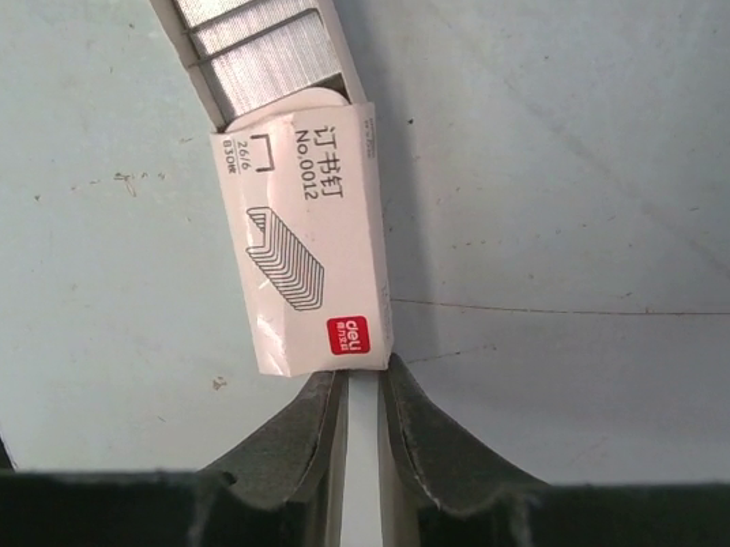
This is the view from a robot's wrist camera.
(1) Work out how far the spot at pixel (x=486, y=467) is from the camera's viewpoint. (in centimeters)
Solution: 7.6 cm.
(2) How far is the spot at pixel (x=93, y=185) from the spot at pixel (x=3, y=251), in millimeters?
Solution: 33 mm.
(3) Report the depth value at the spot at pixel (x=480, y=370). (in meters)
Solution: 0.149 m.
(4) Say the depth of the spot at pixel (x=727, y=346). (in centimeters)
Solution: 14.0 cm.
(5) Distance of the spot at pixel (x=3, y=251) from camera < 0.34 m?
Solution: Yes.
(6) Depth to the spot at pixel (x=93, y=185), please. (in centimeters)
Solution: 13.8 cm.
